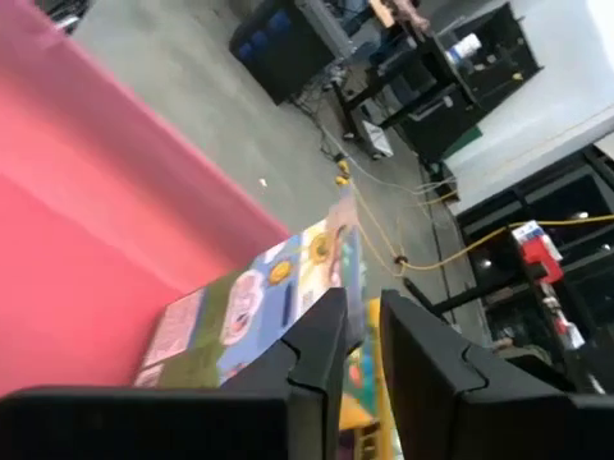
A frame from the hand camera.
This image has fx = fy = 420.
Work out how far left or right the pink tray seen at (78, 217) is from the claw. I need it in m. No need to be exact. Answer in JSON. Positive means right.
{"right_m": -0.12}
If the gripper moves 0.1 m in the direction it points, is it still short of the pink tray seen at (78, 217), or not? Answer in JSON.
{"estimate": false}
